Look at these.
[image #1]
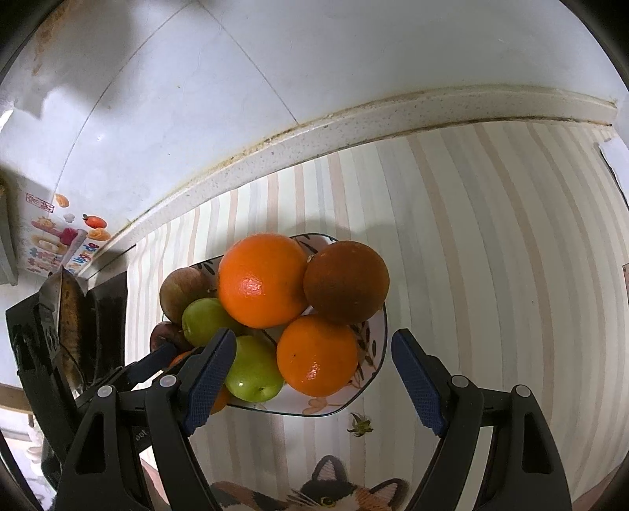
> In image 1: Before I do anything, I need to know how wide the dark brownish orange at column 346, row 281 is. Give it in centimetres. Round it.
Something like 5cm.
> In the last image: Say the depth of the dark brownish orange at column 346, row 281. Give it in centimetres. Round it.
Maybe 14cm.
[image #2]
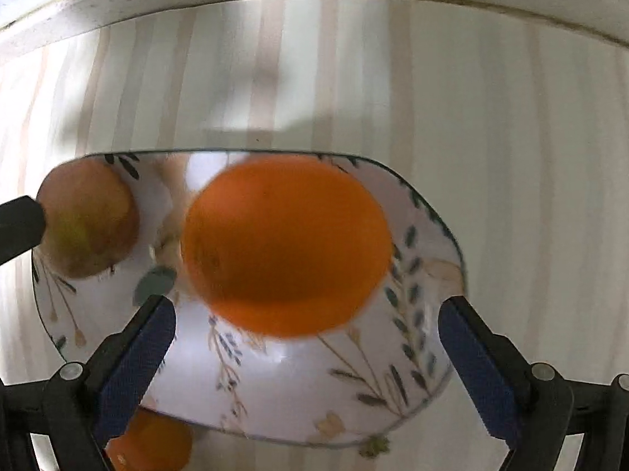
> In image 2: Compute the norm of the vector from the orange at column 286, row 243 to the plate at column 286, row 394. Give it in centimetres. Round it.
~12cm
